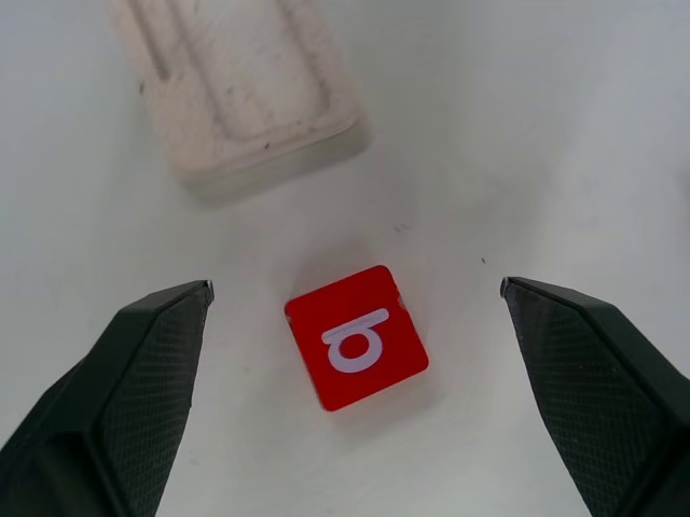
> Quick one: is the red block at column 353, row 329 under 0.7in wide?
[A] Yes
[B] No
B
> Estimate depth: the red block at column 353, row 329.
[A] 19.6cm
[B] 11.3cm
B
